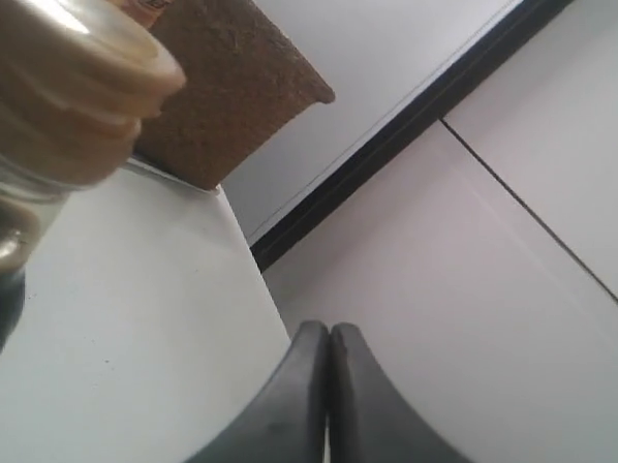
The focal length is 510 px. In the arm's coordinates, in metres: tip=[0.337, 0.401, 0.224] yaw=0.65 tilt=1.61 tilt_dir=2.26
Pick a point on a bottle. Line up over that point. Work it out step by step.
Bottle: pixel (84, 71)
Going straight down, the gripper lands: below the picture
Gap right in the picture ≈ -0.077 m
Gap up in the picture ≈ -0.008 m, after correcting for the viewing angle (in raw pixels, the point is above the landing spot)
Picture right, in the arm's axes = (cos(yaw), sin(yaw)) = (cos(0.65), sin(0.65)) = (0.796, 0.605)
Picture up, in the arm's axes = (-sin(yaw), cos(yaw)) = (-0.605, 0.796)
Move = gap right × picture right + gap up × picture up = -0.077 × (0.796, 0.605) + (-0.008) × (-0.605, 0.796) = (-0.056, -0.053) m
Goal = tip + move = (0.337, 0.401) + (-0.056, -0.053) = (0.281, 0.348) m
Length of the move = √((-0.056)² + (-0.053)²) = 0.077 m
Already lined up (within 0.02 m)? 0.077 ≥ 0.02, so no
